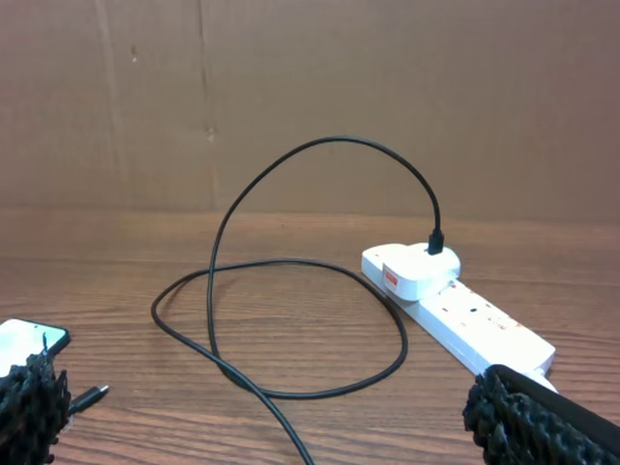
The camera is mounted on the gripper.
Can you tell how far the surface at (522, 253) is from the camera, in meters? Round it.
0.53 meters.
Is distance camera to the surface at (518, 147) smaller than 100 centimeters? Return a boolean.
True
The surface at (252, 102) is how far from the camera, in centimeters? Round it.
58 centimeters.
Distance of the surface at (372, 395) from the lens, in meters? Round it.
0.33 meters.
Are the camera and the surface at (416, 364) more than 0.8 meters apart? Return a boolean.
False
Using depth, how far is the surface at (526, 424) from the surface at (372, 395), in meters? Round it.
0.26 meters.
